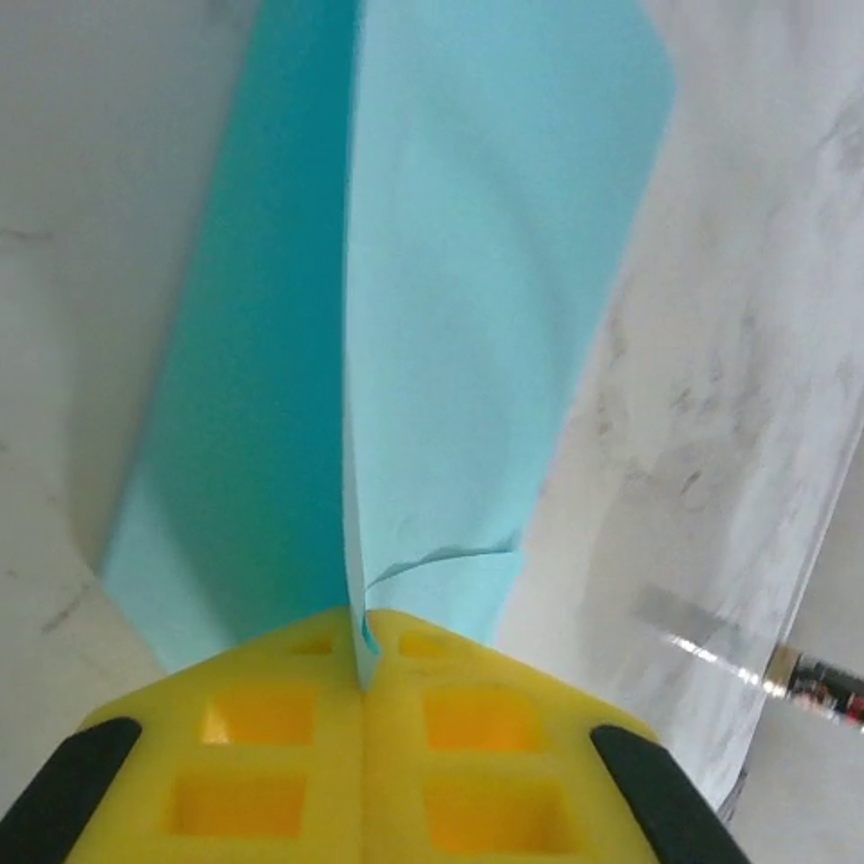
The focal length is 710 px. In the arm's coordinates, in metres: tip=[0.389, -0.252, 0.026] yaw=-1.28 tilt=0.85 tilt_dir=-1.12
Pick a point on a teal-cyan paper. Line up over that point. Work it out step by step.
Teal-cyan paper: pixel (497, 126)
Where the gripper would land: (290, 603)
Offset right in the image ≈ 0.047 m
Offset up in the image ≈ 0.065 m
Image right, in the arm's axes = (cos(yaw), sin(yaw)) = (cos(-1.28), sin(-1.28)) = (0.287, -0.958)
Image up, in the arm's axes = (-sin(yaw), cos(yaw)) = (0.958, 0.287)
Move = offset right × image right + offset up × image up = 0.047 × (0.287, -0.958) + 0.065 × (0.958, 0.287) = (0.076, -0.026) m
Goal = tip + move = (0.389, -0.252) + (0.076, -0.026) = (0.465, -0.278) m
Distance to move = √(0.076² + (-0.026)²) = 0.080 m
Lined up before moving (within 0.02 m)? 0.080 ≥ 0.02, so no
